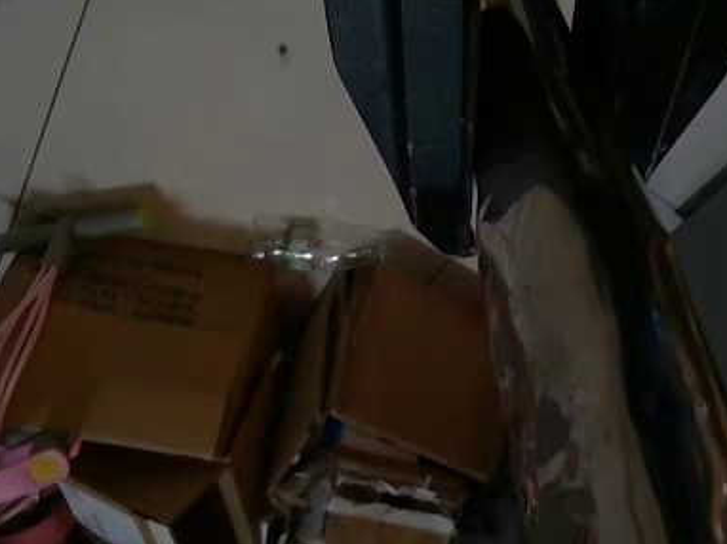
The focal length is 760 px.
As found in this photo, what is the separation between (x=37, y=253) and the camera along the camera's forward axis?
1109 mm

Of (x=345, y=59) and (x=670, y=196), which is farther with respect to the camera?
(x=670, y=196)

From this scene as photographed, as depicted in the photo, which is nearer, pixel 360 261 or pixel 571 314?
pixel 571 314

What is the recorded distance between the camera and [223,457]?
38.21 inches

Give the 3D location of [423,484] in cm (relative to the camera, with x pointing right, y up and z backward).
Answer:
(7.9, -28.2, -98.0)

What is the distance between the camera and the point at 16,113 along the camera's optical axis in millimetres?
1036

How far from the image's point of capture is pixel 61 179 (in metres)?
1.106

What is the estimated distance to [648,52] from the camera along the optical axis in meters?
0.071

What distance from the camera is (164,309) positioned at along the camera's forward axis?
3.535ft

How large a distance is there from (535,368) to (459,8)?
32 mm

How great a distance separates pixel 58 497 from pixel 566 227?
3.768ft

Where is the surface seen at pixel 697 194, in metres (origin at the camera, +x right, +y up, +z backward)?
(0.446, 0.104, -0.977)

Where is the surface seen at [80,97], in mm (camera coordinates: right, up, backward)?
(-352, 216, -1006)

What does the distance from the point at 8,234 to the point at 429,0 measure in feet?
3.798

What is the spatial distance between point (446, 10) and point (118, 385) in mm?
994

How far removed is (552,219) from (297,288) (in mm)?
1128

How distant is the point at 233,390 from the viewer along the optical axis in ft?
3.312

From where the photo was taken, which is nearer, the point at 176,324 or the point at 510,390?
the point at 510,390

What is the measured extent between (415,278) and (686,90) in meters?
1.009

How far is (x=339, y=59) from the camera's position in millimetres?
74

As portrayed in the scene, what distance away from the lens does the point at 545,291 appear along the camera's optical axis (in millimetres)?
65
